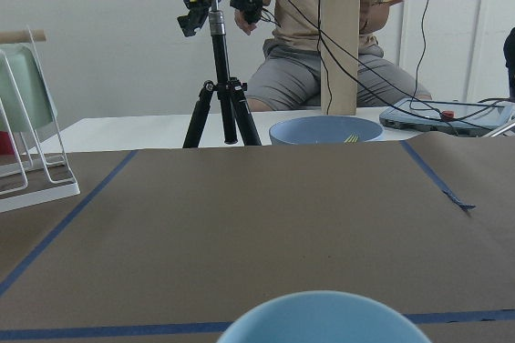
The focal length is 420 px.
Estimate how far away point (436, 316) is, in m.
0.289
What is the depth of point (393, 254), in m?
0.360
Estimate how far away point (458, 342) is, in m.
0.267
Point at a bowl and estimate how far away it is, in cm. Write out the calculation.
Position in the image: (319, 129)
Edges: (269, 130), (382, 127)
Apparent size = √((382 − 269)² + (130 − 127)²) = 113 px
Actual size ≈ 19.7 cm
Distance from the camera = focal length × actual size / apparent size = 420 × 19.7 / 113 = 73.2 cm
